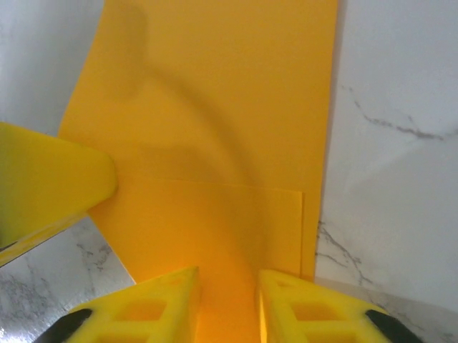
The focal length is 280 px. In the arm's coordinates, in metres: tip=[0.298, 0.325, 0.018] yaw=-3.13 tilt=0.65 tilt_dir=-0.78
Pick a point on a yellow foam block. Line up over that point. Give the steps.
Yellow foam block: at (50, 186)
Going straight down, the gripper lands at: (239, 276)
Offset right in the image ≈ -0.042 m
Offset up in the image ≈ 0.032 m
Image right, in the arm's axes = (cos(yaw), sin(yaw)) = (cos(-3.13), sin(-3.13)) = (-1.000, -0.012)
Image up, in the arm's axes = (-sin(yaw), cos(yaw)) = (0.012, -1.000)
Move = offset right × image right + offset up × image up = -0.042 × (-1.000, -0.012) + 0.032 × (0.012, -1.000) = (0.042, -0.031) m
Goal = tip + move = (0.298, 0.325) + (0.042, -0.031) = (0.340, 0.294) m
Distance to move = √(0.042² + (-0.031)²) = 0.052 m
Lined up before the move (within 0.02 m)? 0.052 ≥ 0.02, so no
